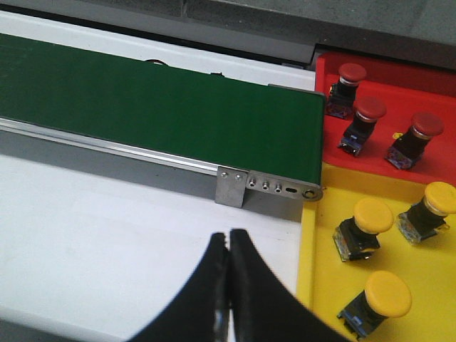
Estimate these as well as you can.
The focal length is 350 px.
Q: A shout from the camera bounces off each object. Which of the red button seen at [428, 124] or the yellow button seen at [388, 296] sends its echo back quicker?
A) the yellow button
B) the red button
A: A
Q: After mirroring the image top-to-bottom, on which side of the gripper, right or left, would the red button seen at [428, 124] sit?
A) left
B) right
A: B
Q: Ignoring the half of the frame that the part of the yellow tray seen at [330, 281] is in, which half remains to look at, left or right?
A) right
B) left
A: B
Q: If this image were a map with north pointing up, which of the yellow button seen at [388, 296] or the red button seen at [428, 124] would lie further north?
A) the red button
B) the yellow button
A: A
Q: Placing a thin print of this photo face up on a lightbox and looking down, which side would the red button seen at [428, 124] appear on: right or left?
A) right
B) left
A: A
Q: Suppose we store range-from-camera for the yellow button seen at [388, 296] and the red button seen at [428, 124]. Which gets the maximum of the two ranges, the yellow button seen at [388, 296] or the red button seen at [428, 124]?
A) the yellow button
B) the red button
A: B
